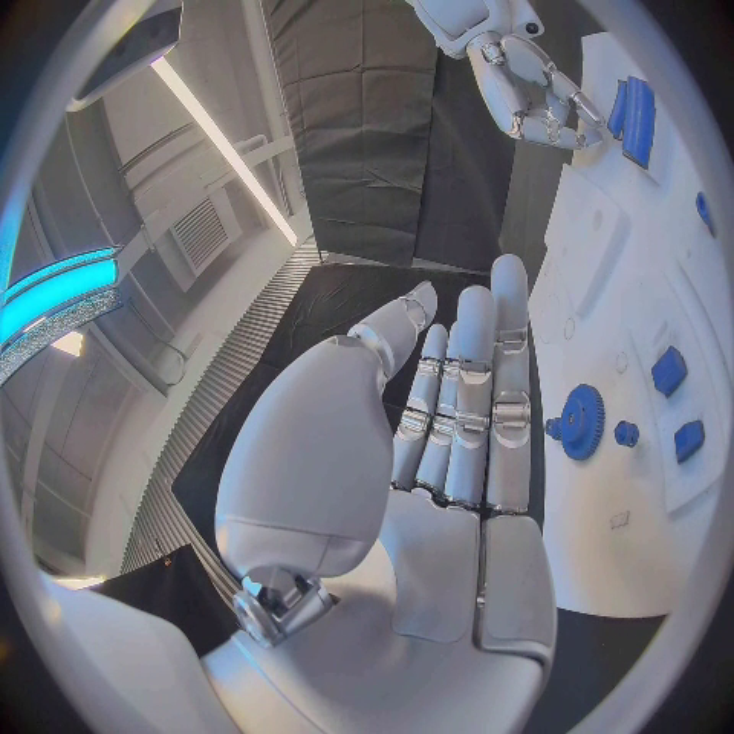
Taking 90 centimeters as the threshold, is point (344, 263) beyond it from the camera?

Yes

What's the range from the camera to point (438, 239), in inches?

I'd say 39.9 inches.

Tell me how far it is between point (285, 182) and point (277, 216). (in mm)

1093 millimeters or so.

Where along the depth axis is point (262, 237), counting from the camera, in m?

Roughly 1.805 meters from the viewpoint.

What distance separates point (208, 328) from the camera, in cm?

Depth: 131.3 centimeters.

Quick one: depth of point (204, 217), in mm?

It's roughly 1234 millimeters from the lens.

